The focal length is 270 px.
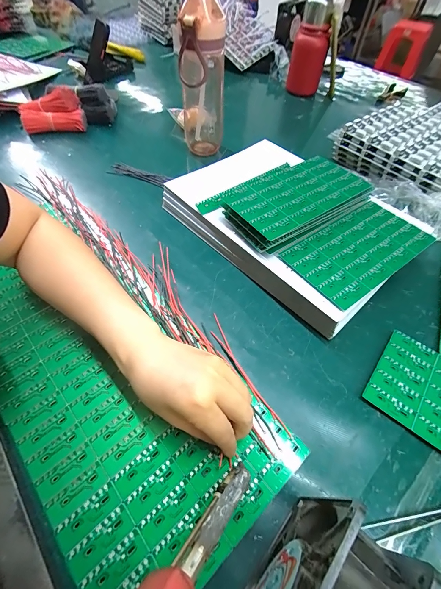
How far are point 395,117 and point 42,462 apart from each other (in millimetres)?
733

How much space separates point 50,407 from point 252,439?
0.634ft

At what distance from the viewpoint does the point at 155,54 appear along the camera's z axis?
3.011 feet

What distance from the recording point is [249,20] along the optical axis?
31.15 inches

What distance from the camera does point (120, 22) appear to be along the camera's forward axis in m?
1.015

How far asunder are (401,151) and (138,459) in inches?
22.12

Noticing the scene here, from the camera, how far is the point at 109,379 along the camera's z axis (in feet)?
0.908

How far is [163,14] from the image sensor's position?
84.3cm

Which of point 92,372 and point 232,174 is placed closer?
point 92,372

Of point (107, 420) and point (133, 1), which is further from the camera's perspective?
point (133, 1)

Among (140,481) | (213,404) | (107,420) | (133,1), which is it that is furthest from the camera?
(133,1)

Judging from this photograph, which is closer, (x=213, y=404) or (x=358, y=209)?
(x=213, y=404)

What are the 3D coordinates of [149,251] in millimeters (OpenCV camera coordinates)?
(-100, -61, 382)

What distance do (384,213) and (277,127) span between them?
56.2 centimetres

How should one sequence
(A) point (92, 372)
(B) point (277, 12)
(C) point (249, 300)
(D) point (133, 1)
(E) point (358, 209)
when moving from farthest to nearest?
(D) point (133, 1) → (B) point (277, 12) → (E) point (358, 209) → (C) point (249, 300) → (A) point (92, 372)

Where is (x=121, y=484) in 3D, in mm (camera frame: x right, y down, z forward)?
(-82, 158, 226)

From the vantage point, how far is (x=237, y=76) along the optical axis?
30.63 inches

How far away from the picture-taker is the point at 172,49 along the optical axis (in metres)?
0.870

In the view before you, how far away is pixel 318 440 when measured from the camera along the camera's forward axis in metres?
0.253

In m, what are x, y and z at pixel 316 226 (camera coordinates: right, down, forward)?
(0.128, -0.090, 0.361)

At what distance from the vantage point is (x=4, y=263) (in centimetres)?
30.6

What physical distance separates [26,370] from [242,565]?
0.851 feet

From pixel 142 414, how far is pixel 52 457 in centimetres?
8.0
